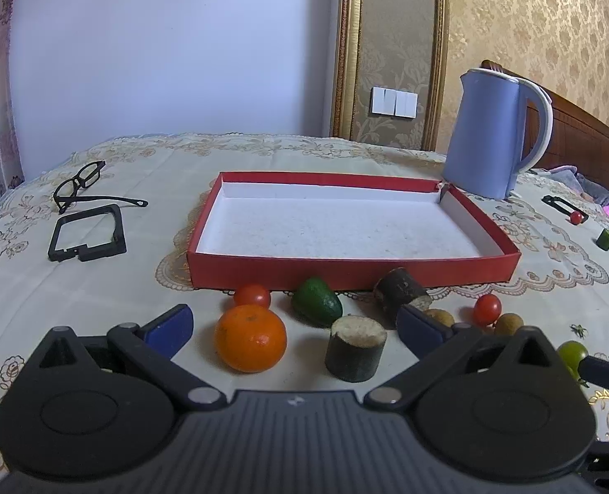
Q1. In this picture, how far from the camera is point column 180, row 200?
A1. 377 mm

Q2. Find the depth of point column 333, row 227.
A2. 335 mm

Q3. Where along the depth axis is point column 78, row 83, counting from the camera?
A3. 730 mm

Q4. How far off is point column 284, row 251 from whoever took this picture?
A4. 289 mm

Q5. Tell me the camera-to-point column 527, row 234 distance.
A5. 368 mm

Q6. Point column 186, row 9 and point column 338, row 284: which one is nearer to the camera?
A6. Point column 338, row 284

